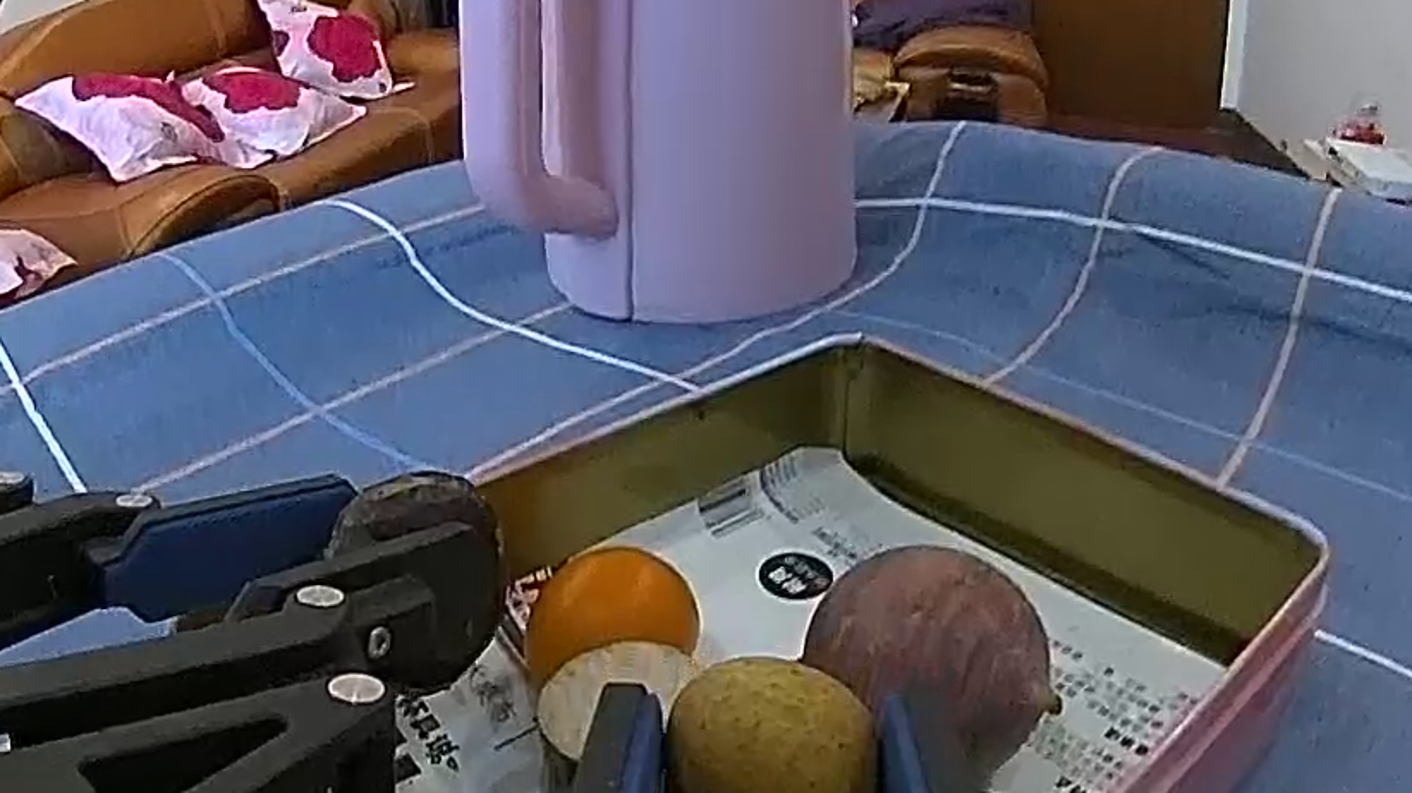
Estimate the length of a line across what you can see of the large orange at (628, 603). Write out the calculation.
Real size: about 3.5 cm
Edges: (526, 626), (689, 590)
Size in pixels = sqrt((689 - 526)^2 + (626 - 590)^2) = 167 px
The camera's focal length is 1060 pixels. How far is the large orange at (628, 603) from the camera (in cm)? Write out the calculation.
Distance from the camera = focal length * real size / size in pixels = 1060 * 3.5 / 167 = 22.2 cm
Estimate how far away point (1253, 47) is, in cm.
370.2
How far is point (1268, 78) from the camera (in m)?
3.503
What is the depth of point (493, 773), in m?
0.209
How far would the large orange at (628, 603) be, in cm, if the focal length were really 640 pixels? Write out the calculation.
Distance from the camera = focal length * real size / size in pixels = 640 * 3.5 / 167 = 13.4 cm
